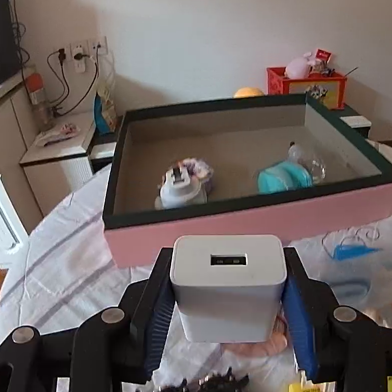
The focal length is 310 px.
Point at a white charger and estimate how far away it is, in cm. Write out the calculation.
Location: (227, 286)
Opposite edges: (173, 289), (282, 289)
Span in the image = 282 - 173 = 109 px
True span ≈ 3.5 cm
Depth = focal length × true span / span in the image = 310 × 3.5 / 109 = 10.0 cm
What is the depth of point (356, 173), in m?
0.352
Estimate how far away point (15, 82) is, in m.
1.011
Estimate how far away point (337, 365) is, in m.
0.061
